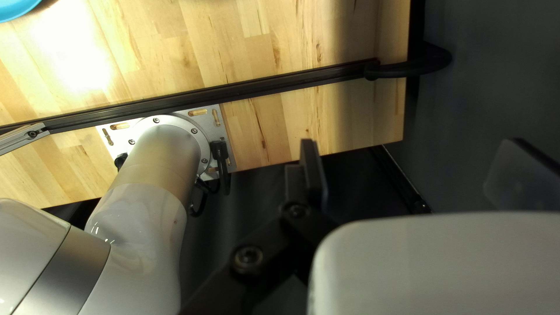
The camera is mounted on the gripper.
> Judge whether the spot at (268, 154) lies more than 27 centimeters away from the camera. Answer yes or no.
Yes.
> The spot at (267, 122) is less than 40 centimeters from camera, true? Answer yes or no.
No.
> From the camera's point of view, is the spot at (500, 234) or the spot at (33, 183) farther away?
The spot at (33, 183).
